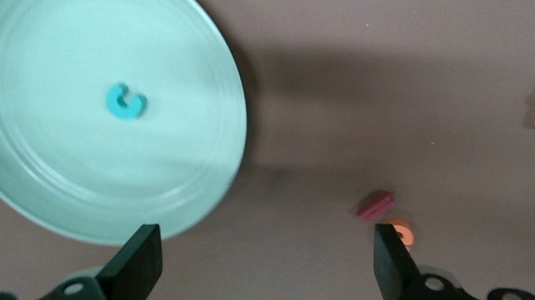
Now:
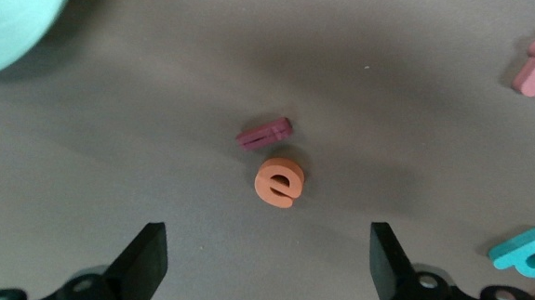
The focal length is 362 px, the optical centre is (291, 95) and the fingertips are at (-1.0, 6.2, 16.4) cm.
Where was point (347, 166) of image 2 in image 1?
[439, 211]
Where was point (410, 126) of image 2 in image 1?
[475, 171]
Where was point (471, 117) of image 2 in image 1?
[514, 154]
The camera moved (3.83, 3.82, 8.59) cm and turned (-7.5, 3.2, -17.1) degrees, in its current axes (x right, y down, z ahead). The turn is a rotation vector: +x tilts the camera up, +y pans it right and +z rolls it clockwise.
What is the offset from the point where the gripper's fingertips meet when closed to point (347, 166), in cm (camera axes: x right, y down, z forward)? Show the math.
Match in image 1: (439, 211)
Lens distortion: small
Without the rotation = (439, 211) rotated by (7.5, -3.2, 17.1) degrees = (380, 192)
Disparity in x = 380 - 347 = 33 px
Pixels from centre = 380 - 291 = 89 px
Depth = (focal length * move right - pixels from centre * move ahead) / disparity = (362 * 3.83 - 89 * 8.59) / 33 = (1386.46 - 764.51) / 33 = 621.95 / 33 = 18.8 cm
Right of the camera = (x - centre x) * depth / focal length = (347 - 291) * 18.8 / 362 = 2.9 cm
Down from the camera = (y - centre y) * depth / focal length = (166 - 95) * 18.8 / 362 = 3.7 cm
Offset = (right, down, depth) - fingertips = (2.9, 3.7, 18.8) - (-1.0, 6.2, 16.4) = (3.9, -2.5, 2.4) cm
Is that point where the fingertips would close? no
